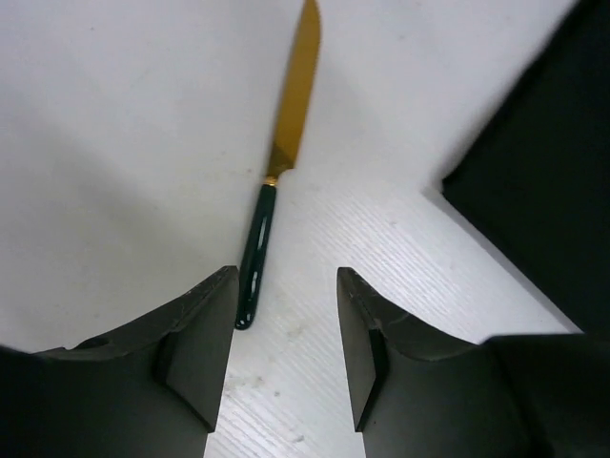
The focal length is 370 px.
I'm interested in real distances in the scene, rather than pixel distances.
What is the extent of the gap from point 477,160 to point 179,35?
0.18m

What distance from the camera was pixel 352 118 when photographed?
0.720ft

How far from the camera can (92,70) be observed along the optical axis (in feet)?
0.64

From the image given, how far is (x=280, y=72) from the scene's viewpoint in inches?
8.34

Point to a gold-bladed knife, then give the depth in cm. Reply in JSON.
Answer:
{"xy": [281, 162], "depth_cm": 21.1}

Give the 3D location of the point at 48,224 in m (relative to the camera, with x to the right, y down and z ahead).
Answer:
(-0.135, -0.005, 0.192)

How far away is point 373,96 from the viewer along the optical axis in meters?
0.22

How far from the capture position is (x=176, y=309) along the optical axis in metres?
0.10

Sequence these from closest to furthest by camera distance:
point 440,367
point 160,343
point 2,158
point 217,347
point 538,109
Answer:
point 440,367 → point 160,343 → point 217,347 → point 2,158 → point 538,109

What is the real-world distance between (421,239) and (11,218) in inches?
8.87

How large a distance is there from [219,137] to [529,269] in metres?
0.20

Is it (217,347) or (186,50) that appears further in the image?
(186,50)

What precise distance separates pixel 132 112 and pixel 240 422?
0.18 m

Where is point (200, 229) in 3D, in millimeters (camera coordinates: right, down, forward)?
(-59, -3, 205)

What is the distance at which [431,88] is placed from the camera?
0.748ft

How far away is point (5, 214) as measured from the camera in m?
0.19

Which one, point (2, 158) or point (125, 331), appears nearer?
point (125, 331)

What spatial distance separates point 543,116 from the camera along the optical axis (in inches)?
8.87
